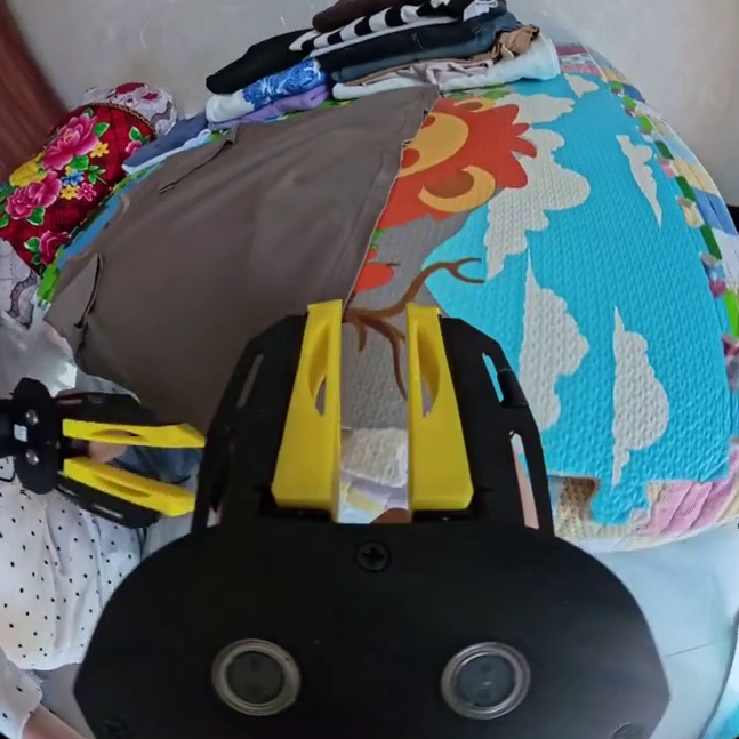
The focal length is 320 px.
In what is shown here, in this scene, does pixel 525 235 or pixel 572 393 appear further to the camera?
pixel 525 235

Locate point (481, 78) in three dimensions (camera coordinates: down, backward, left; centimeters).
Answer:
(-59.4, -46.0, -23.9)

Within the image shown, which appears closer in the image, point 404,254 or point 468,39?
point 404,254

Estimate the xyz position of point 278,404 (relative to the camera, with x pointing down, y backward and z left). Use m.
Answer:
(0.009, -0.081, 0.023)

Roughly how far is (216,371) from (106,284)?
1.580ft

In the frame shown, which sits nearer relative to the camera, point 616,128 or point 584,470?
point 584,470

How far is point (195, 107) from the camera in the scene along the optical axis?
1073 millimetres

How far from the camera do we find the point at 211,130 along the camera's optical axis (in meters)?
0.809

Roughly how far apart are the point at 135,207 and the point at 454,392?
41.08 inches

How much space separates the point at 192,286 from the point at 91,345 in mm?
276

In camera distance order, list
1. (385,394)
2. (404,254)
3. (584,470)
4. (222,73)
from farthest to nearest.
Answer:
(222,73), (404,254), (385,394), (584,470)

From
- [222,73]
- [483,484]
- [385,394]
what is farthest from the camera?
[222,73]

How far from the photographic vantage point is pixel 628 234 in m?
0.248

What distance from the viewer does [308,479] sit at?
68 mm

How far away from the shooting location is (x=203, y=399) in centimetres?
33.3

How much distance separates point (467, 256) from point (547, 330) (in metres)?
0.113

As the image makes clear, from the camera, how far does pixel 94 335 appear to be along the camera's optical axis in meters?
0.480

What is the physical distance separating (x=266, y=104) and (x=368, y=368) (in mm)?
864

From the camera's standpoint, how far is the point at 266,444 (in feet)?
0.240

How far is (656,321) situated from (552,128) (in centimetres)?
35.6

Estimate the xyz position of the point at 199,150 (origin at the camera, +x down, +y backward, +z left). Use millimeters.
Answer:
(-624, -722, 518)

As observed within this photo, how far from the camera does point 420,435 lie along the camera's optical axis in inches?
2.96

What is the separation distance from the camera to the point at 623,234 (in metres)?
0.250
